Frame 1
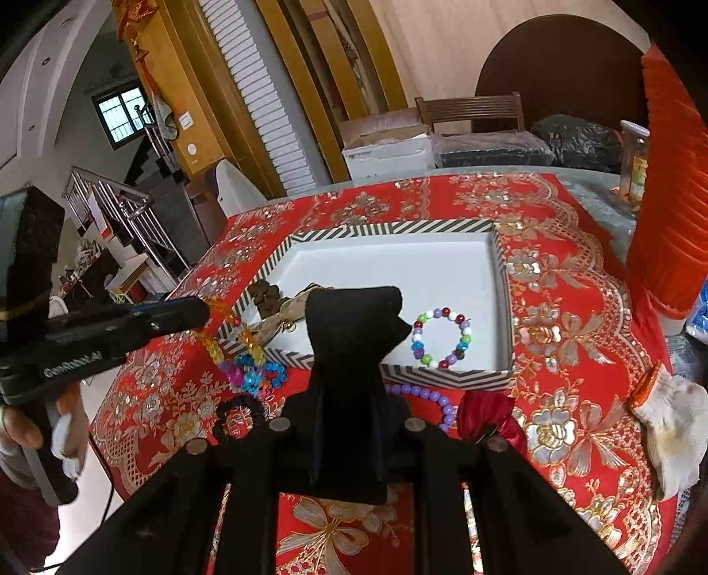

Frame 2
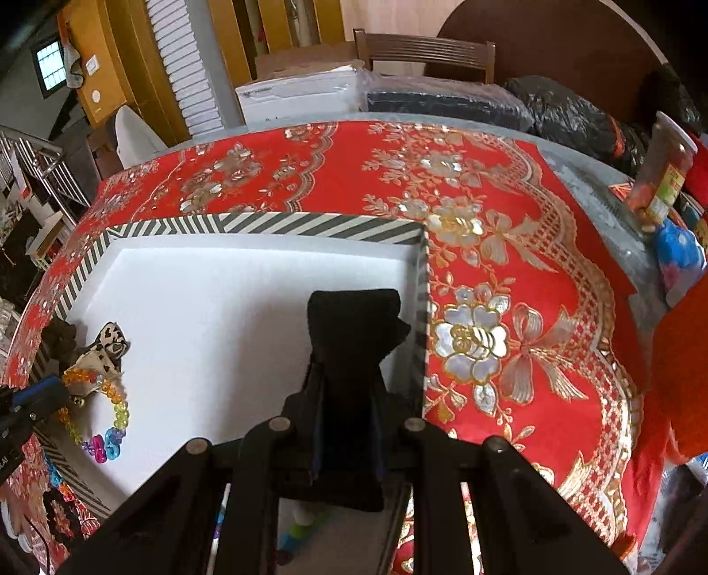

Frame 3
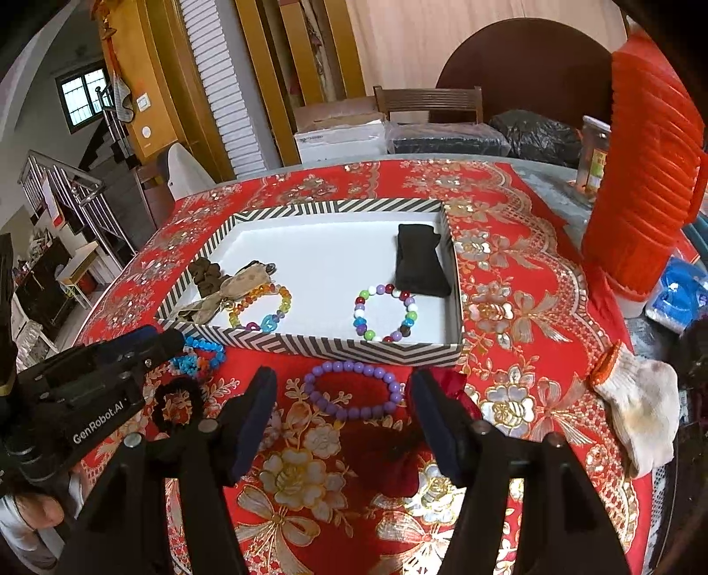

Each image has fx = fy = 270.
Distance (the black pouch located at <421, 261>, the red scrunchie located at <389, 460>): 18cm
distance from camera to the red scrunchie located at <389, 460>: 15cm
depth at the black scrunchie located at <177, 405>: 23cm
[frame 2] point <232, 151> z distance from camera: 34cm
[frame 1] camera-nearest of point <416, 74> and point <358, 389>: point <358, 389>
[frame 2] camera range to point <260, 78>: 63cm
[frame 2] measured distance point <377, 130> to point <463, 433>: 36cm
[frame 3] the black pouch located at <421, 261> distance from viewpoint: 25cm
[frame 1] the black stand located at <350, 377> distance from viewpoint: 11cm
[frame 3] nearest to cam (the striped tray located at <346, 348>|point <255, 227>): the striped tray located at <346, 348>
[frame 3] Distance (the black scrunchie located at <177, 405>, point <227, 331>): 10cm
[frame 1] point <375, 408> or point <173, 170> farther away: point <173, 170>
